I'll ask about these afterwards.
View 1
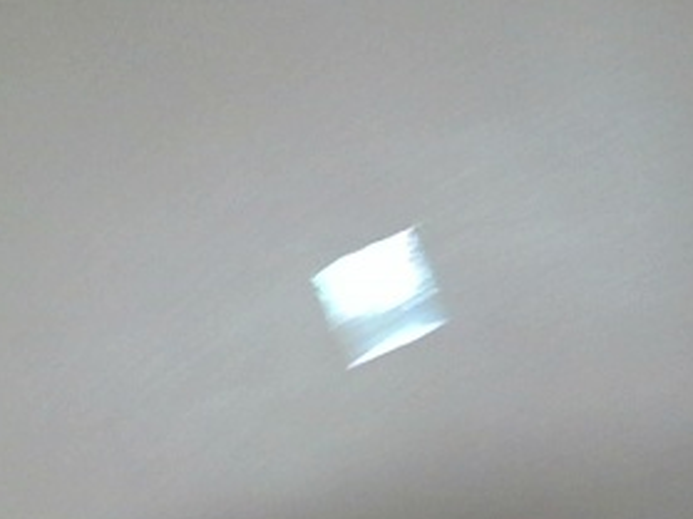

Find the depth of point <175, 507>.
approx. 27.4 cm
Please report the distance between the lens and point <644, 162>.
approx. 28.9 cm
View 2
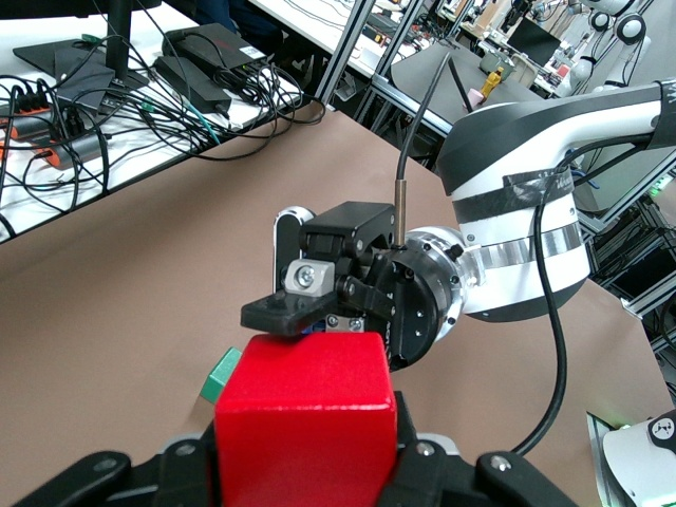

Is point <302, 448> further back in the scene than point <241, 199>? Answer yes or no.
no
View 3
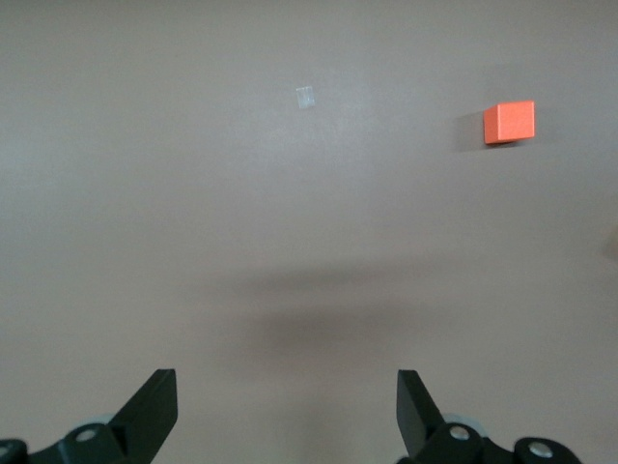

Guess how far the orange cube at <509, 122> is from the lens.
approx. 51.1 cm
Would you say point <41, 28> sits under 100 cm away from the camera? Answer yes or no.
yes
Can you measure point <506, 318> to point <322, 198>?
approx. 35.1 cm
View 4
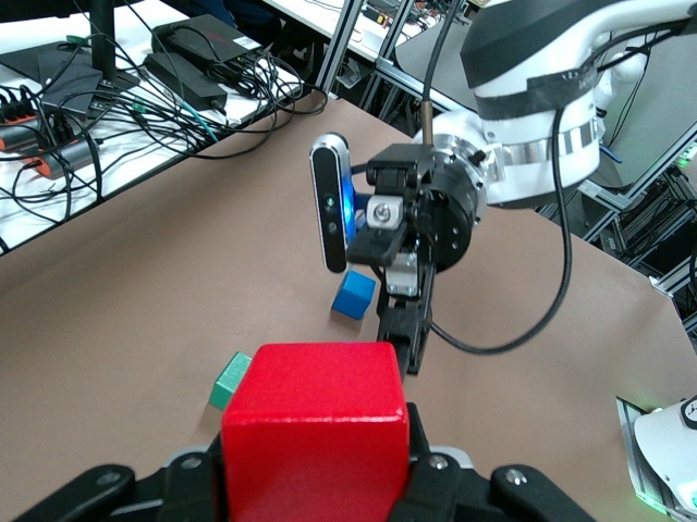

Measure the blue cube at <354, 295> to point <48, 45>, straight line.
approx. 85.4 cm
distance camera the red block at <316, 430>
approx. 10.7 cm
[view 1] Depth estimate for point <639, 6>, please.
approx. 29.6 cm
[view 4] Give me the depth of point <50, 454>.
approx. 40.9 cm
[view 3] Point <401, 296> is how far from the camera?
approx. 59.7 cm
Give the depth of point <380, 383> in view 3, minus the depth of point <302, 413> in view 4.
51.1 cm
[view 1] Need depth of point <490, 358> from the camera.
approx. 28.0 cm
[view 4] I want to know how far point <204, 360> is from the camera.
approx. 54.1 cm
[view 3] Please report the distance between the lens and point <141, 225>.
approx. 59.8 cm
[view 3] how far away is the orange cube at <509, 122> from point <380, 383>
approx. 44.3 cm
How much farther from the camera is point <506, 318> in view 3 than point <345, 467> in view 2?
48.4 cm
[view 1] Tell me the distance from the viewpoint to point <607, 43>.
approx. 29.5 cm
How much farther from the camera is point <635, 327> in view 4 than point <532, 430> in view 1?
77.1 cm
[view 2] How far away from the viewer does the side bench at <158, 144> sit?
approx. 81.9 cm
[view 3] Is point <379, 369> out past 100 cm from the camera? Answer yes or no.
no
